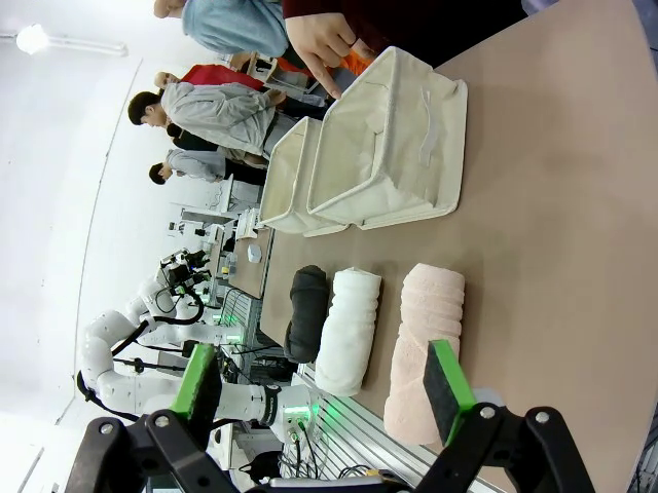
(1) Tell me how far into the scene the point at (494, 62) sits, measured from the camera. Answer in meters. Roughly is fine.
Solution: 0.46 meters
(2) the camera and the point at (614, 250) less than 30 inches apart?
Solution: Yep
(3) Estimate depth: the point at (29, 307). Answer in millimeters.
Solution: 3816 millimeters
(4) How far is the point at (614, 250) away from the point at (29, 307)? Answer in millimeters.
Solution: 5614 millimeters
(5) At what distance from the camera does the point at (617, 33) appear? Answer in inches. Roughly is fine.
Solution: 11 inches
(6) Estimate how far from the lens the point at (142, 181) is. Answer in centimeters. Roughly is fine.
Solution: 465 centimeters
